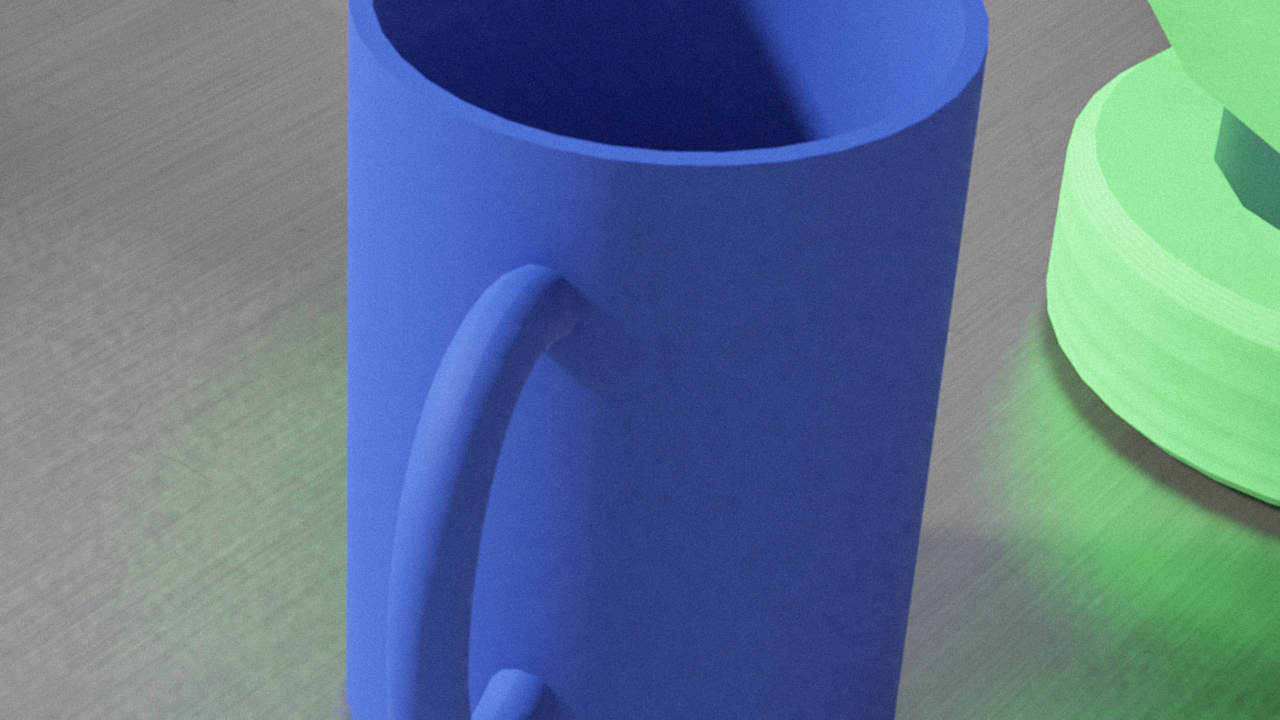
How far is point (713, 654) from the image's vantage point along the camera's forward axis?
39.3 cm

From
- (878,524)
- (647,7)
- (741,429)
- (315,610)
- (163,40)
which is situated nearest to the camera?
(741,429)

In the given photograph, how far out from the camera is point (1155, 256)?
48.8cm

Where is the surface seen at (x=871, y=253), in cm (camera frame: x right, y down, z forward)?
(2.8, -1.3, 36.7)

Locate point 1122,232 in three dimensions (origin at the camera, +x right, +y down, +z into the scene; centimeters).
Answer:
(7.9, -2.1, 49.4)

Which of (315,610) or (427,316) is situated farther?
(315,610)

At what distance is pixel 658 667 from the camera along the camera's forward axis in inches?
15.48

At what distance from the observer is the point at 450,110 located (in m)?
0.357

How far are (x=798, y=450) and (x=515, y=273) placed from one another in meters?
0.046

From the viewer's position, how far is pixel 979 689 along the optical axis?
1.474 ft

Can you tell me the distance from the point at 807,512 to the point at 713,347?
0.032 meters

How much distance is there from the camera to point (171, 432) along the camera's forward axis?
0.490m

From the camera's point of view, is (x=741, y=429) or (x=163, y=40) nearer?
(x=741, y=429)

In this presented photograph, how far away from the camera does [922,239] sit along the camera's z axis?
0.375 metres

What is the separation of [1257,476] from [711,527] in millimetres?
138

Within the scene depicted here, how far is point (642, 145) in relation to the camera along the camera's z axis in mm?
438

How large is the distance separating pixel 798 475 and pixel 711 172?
0.049 meters

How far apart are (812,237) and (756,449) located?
0.100ft

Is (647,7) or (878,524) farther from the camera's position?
(647,7)

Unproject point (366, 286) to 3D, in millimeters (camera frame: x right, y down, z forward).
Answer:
(-35, -9, 388)

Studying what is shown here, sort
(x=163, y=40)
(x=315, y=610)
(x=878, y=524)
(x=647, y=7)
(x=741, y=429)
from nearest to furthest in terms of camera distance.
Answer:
(x=741, y=429) < (x=878, y=524) < (x=647, y=7) < (x=315, y=610) < (x=163, y=40)

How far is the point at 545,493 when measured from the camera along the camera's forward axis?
37.9 cm

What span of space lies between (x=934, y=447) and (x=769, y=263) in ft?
0.476
